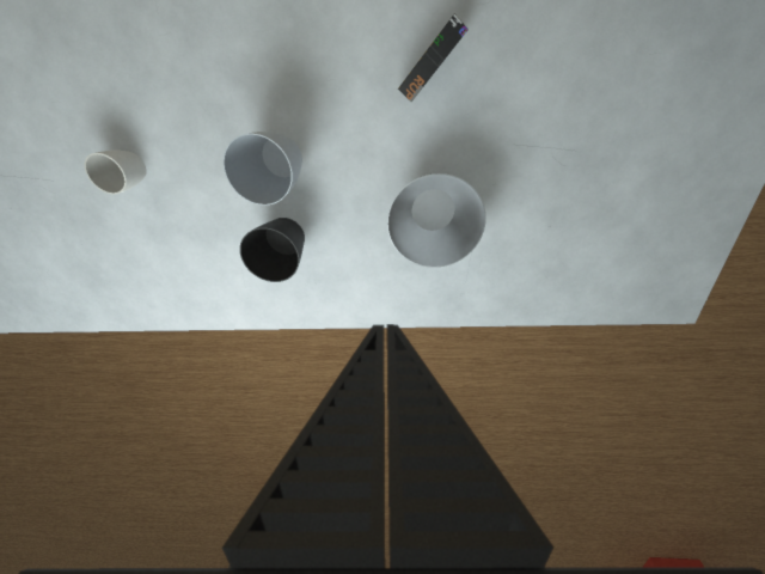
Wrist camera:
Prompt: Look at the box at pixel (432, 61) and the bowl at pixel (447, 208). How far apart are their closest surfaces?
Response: 7.7 centimeters

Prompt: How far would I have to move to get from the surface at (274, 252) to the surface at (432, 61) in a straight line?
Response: 32.4 centimeters

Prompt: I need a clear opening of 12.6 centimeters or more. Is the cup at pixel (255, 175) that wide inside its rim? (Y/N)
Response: N

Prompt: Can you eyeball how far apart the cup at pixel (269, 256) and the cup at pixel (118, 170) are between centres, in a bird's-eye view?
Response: 22.6 centimeters

